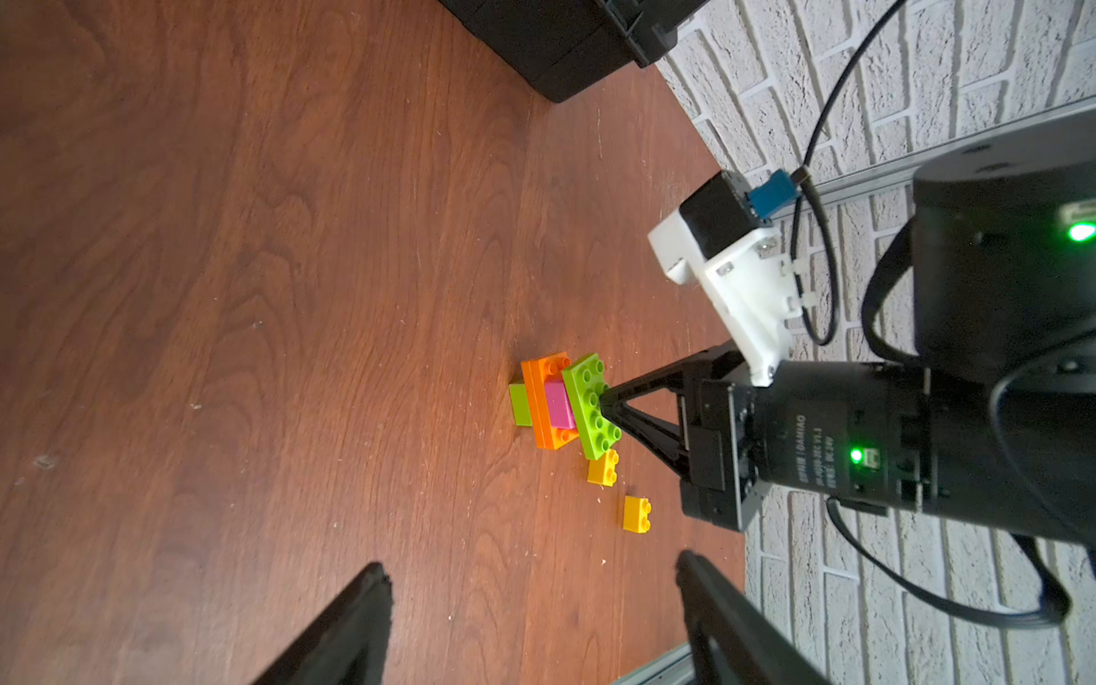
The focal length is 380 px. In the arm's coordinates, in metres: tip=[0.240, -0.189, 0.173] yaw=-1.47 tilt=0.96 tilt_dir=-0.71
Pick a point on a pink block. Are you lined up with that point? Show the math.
Pink block: at (561, 417)
Going straight down, the gripper lands at: (321, 481)
Offset right in the picture ≈ 0.142 m
Offset up in the picture ≈ 0.030 m
Picture right, in the arm's axes = (cos(yaw), sin(yaw)) = (cos(-1.47), sin(-1.47)) = (0.101, -0.995)
Picture up, in the arm's axes = (-sin(yaw), cos(yaw)) = (0.995, 0.101)
Move = offset right × picture right + offset up × picture up = 0.142 × (0.101, -0.995) + 0.030 × (0.995, 0.101) = (0.044, -0.138) m
Target = tip + move = (0.240, -0.189) + (0.044, -0.138) = (0.284, -0.327) m
Length of the move = √(0.044² + (-0.138)²) = 0.145 m
Lined up (within 0.02 m)? 0.145 ≥ 0.02, so no
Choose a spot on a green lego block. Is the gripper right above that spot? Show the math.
Green lego block: at (584, 379)
Going straight down, the gripper lands at: (321, 481)
Offset right in the picture ≈ 0.142 m
Offset up in the picture ≈ 0.055 m
Picture right, in the arm's axes = (cos(yaw), sin(yaw)) = (cos(-1.47), sin(-1.47)) = (0.101, -0.995)
Picture up, in the arm's axes = (-sin(yaw), cos(yaw)) = (0.995, 0.101)
Move = offset right × picture right + offset up × picture up = 0.142 × (0.101, -0.995) + 0.055 × (0.995, 0.101) = (0.069, -0.136) m
Target = tip + move = (0.240, -0.189) + (0.069, -0.136) = (0.309, -0.325) m
Length of the move = √(0.069² + (-0.136)²) = 0.153 m
Lined up (within 0.02 m)? 0.153 ≥ 0.02, so no
